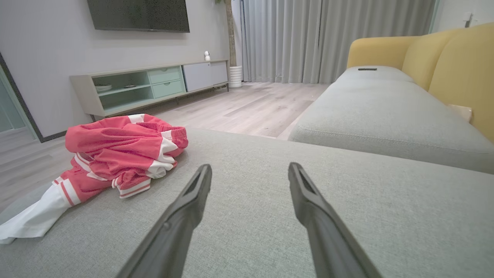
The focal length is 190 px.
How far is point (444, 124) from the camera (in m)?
0.55
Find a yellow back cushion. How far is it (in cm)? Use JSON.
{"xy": [426, 48], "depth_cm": 138.5}
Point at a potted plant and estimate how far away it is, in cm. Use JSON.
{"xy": [236, 68], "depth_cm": 338.2}
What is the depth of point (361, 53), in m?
2.37
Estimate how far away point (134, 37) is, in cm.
210.5
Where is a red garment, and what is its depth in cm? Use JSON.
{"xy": [126, 147], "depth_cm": 30.3}
